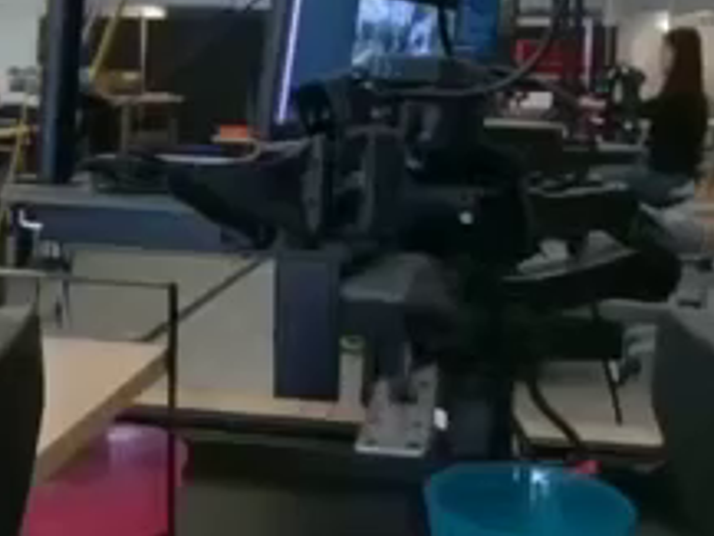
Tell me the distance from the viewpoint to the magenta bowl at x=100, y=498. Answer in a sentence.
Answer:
The magenta bowl at x=100, y=498 has a depth from the camera of 654 mm.
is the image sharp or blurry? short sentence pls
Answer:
It's blurry, with little fine detail visible.
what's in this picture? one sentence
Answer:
A cluttered workspace with dark robotic equipment in the middle, a blue container and a pink object in the foreground, a screen behind, and a long-haired person at the right.
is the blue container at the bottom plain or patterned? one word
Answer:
Plain
